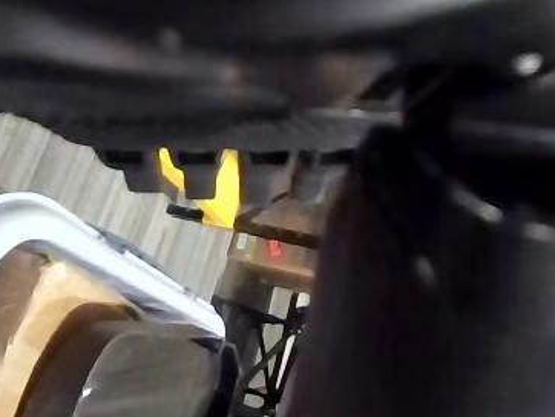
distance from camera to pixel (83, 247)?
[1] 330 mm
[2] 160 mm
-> [1]
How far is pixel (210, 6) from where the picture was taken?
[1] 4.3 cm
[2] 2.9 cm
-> [1]
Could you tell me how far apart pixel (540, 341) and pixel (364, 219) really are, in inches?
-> 0.8 in.
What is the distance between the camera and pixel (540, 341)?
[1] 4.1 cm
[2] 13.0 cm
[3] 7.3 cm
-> [1]
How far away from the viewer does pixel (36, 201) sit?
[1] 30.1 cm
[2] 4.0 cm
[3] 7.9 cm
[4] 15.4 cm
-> [1]
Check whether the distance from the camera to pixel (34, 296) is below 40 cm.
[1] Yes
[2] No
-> [1]
